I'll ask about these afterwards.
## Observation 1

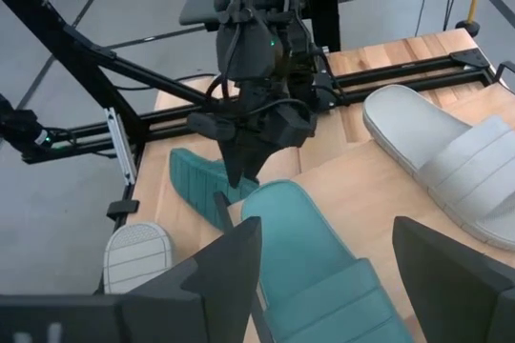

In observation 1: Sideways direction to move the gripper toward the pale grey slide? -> right
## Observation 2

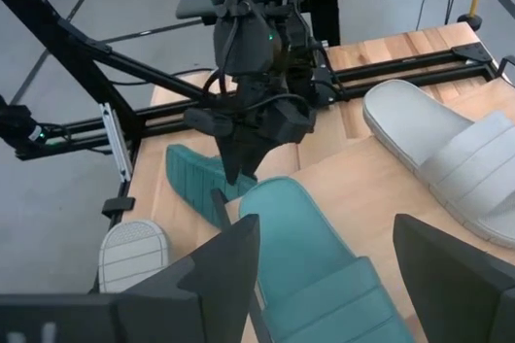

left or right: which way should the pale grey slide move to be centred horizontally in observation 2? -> left
